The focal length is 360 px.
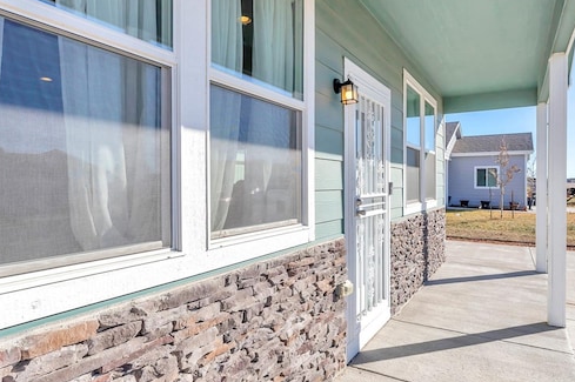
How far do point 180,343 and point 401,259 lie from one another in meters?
3.28

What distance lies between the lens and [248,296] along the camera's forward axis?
188 centimetres

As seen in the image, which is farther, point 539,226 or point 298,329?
point 539,226

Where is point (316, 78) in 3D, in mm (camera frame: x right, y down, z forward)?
(208, -795, 2542)

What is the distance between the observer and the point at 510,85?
5898mm

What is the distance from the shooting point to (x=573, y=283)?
5.07 metres

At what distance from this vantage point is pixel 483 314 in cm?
398

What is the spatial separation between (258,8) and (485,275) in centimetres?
530

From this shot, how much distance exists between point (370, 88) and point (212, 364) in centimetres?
276

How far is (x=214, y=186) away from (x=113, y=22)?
0.79m

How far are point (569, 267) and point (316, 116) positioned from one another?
5.86m

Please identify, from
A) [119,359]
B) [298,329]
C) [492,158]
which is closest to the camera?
[119,359]

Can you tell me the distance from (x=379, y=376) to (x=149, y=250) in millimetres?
2158

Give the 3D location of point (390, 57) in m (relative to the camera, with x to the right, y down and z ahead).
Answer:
(1.16, -1.50, 4.03)

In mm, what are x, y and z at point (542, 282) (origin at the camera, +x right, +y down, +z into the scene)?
(3633, 1301, 5158)

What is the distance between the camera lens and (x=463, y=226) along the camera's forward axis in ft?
36.5

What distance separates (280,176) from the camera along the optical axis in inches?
87.8

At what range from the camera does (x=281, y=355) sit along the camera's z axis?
214cm

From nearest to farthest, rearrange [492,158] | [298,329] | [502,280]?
[298,329]
[502,280]
[492,158]

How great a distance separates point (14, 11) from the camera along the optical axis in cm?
107

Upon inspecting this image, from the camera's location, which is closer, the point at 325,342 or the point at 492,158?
the point at 325,342

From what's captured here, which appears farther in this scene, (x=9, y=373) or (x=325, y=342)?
(x=325, y=342)

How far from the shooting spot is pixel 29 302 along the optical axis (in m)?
1.07
